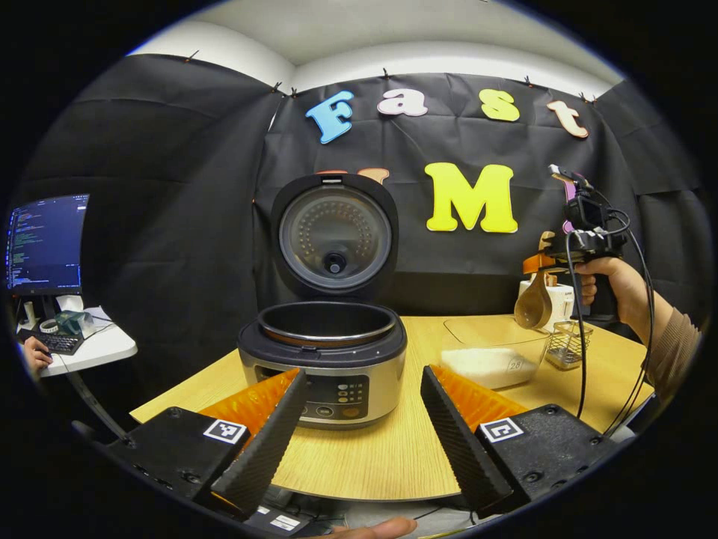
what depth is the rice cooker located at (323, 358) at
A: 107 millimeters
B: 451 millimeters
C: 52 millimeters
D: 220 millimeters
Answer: D
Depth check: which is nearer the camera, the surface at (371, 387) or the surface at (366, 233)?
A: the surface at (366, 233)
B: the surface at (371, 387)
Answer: B
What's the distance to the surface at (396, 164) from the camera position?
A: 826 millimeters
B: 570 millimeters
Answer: A
